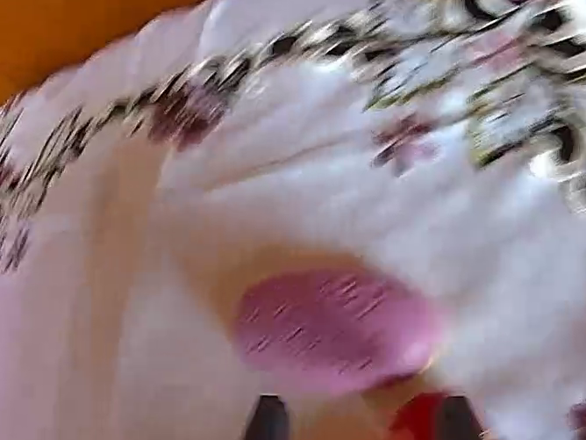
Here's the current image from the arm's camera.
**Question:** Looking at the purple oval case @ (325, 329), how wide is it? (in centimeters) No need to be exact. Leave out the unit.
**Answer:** 4

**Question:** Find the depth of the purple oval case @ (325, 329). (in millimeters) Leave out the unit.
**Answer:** 171

